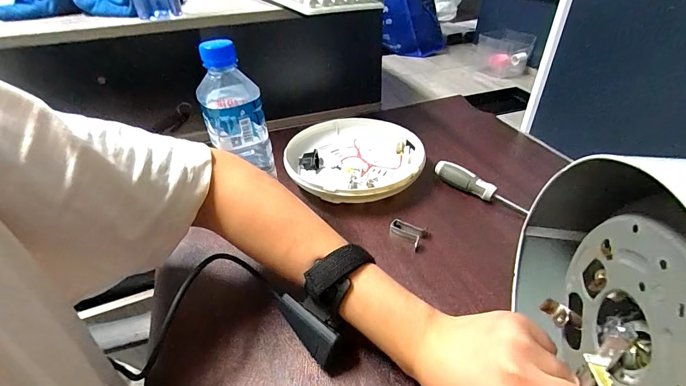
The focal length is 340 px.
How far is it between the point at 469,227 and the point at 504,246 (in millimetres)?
52

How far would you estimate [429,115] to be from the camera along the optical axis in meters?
0.718

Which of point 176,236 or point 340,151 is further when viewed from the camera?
point 340,151

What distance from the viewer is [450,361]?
23.2 centimetres

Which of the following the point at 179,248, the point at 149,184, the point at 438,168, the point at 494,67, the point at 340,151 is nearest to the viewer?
the point at 149,184

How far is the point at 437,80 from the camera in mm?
864

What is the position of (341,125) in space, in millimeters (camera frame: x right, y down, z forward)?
(-3, -120, 614)

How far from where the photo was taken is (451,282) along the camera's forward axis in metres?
0.361

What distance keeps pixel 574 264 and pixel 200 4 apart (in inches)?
32.99

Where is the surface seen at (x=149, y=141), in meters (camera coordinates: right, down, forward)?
(-0.159, -0.042, 0.284)

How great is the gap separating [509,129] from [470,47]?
544mm

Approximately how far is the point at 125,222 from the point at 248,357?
156 mm

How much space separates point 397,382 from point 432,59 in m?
0.938

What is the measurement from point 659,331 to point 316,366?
235 millimetres

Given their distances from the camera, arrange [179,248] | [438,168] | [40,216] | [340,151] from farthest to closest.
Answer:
[340,151]
[438,168]
[179,248]
[40,216]

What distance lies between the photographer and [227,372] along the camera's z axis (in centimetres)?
29.9

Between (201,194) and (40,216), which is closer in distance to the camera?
(40,216)

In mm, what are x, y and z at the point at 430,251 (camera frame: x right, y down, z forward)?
(102, 68, 403)

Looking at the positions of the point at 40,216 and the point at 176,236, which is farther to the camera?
the point at 176,236

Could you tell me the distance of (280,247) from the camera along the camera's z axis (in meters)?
0.287

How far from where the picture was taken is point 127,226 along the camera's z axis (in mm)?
269

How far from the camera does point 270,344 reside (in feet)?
1.043

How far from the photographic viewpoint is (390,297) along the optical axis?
10.84 inches
